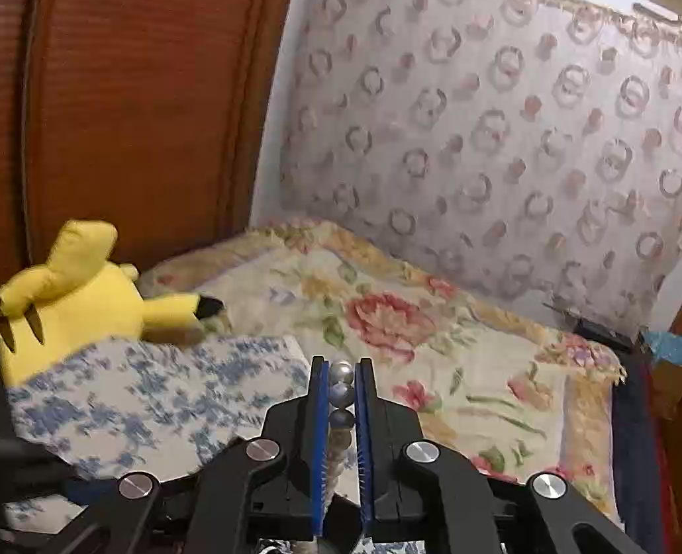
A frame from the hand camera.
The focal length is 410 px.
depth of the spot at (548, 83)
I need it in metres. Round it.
1.6 meters
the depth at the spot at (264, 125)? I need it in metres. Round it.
2.1 meters
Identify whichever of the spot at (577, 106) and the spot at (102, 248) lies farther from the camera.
the spot at (577, 106)
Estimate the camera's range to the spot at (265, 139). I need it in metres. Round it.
2.2 meters
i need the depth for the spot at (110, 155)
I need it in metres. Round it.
0.8 meters
